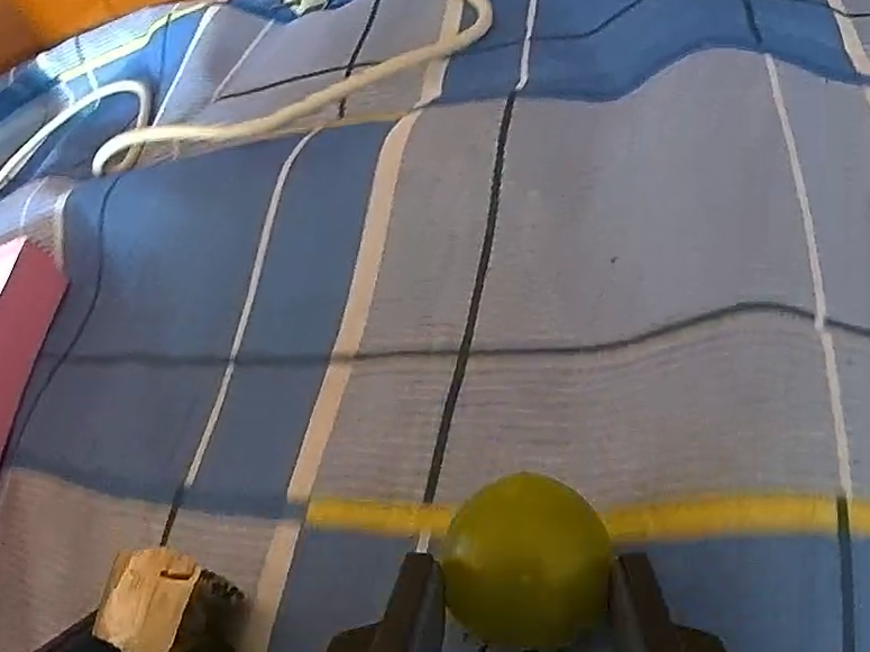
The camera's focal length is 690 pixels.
will need to grip the green fruit, how wide is it
A. 19 mm B. 31 mm
B. 31 mm

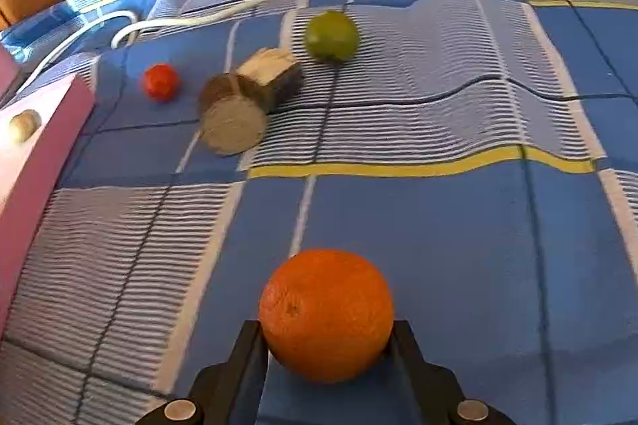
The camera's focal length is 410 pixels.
will need to grip the orange located at x=327, y=302, how wide is it
A. 36 mm B. 58 mm
A. 36 mm

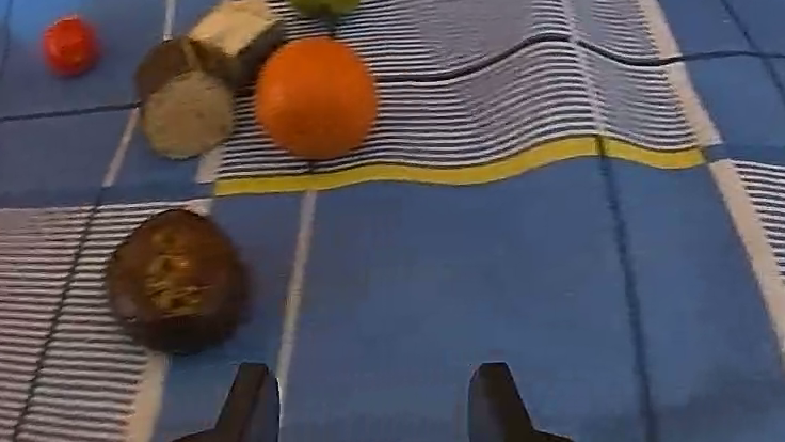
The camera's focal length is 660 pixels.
will need to grip the round orange citrus fruit located at x=318, y=103, how wide is it
A. 27 mm B. 38 mm C. 54 mm D. 78 mm
B. 38 mm

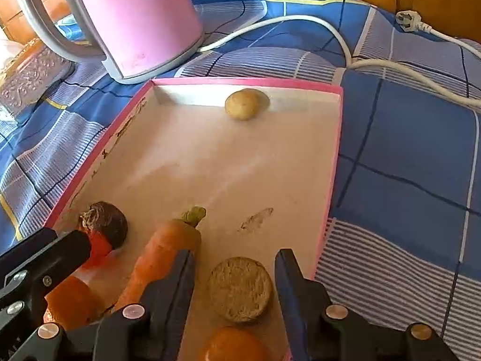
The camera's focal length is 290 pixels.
will need to grip the small potato located at x=244, y=104, how wide is it
A. 66 mm B. 32 mm C. 272 mm D. 134 mm
B. 32 mm

